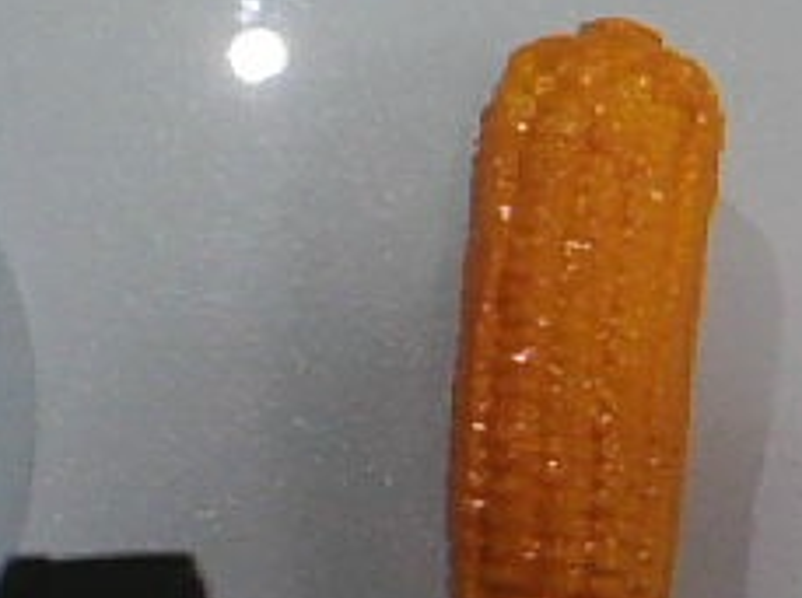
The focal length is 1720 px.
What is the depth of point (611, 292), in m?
0.29
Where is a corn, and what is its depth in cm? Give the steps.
Pixel: (600, 138)
Endpoints: (458, 395), (688, 419)
Apparent size = √((688 − 458)² + (419 − 395)²) = 231 px
Actual size ≈ 3.9 cm
Distance from the camera = focal length × actual size ÷ apparent size = 1720 × 3.9 ÷ 231 = 29.0 cm
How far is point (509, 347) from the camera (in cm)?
29.2
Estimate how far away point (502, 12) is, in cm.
36.4
